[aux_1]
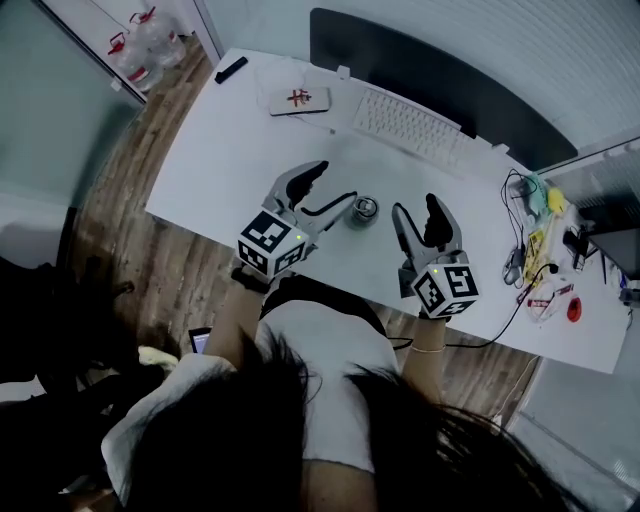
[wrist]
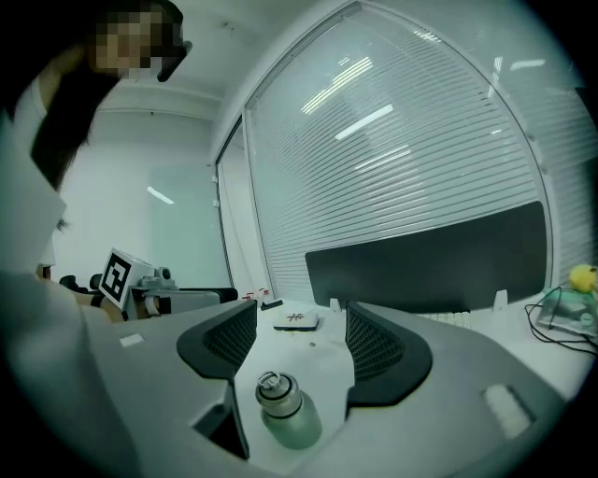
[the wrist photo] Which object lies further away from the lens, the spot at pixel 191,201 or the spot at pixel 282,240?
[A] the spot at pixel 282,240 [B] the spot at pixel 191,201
[B]
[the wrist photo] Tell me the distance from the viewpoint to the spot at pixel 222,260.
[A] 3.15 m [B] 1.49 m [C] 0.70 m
[B]
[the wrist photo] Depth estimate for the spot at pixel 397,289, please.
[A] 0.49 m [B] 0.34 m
[B]
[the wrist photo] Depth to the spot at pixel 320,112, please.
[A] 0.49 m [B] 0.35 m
[A]
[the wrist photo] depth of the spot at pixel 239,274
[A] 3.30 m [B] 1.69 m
[B]
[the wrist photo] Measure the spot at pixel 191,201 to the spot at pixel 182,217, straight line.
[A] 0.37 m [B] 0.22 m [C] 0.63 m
[B]
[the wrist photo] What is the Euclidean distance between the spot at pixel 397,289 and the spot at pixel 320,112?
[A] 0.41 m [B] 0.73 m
[B]
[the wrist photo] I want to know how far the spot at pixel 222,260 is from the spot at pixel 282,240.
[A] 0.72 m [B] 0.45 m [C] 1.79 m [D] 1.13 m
[D]
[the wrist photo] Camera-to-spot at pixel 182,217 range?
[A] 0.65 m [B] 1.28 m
[B]
